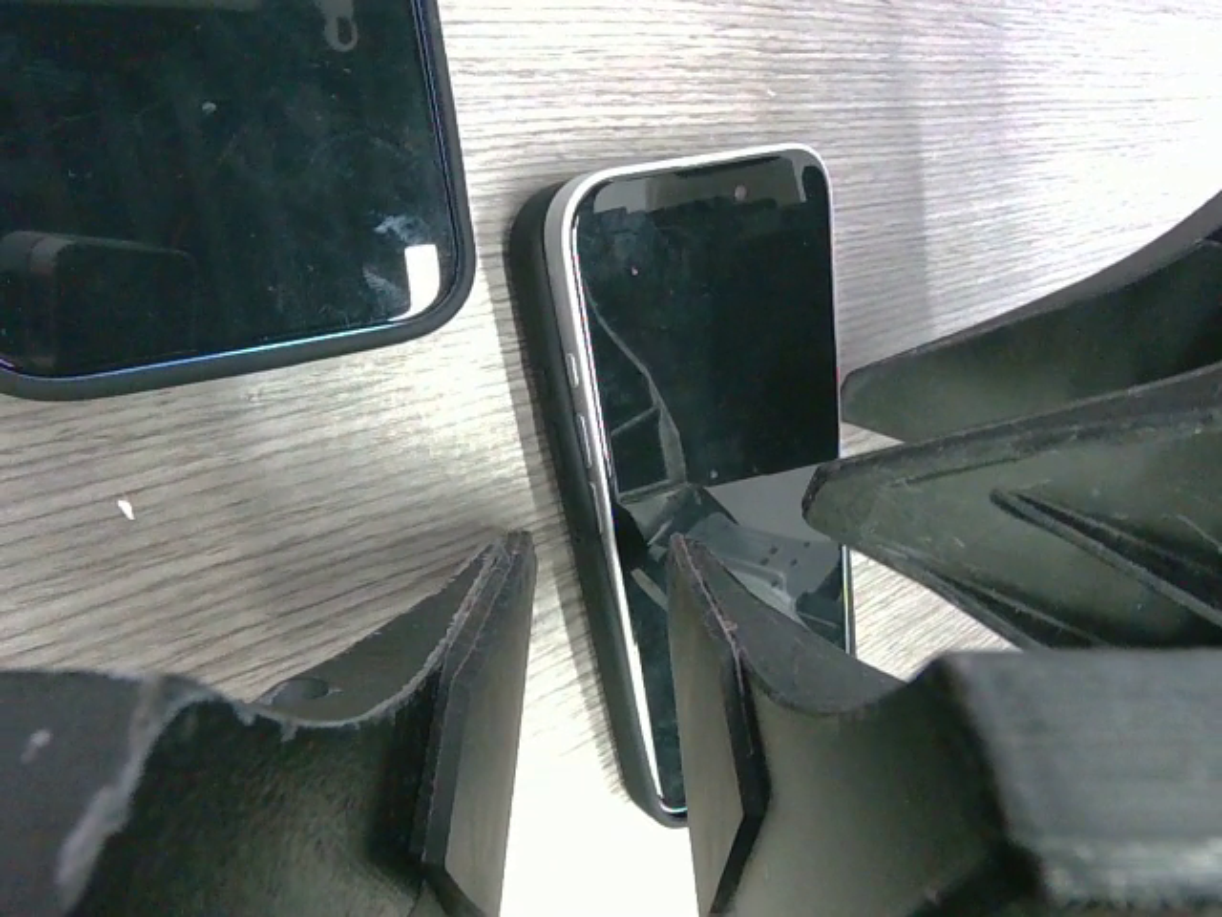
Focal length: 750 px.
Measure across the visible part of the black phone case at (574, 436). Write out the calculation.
Physical size ~ 13.9 cm
Endpoints: (528, 203), (649, 814)
Size in the image = sqrt((649 - 528)**2 + (814 - 203)**2) = 623 px
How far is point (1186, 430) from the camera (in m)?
0.116
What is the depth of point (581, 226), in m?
0.134
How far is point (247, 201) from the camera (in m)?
0.107
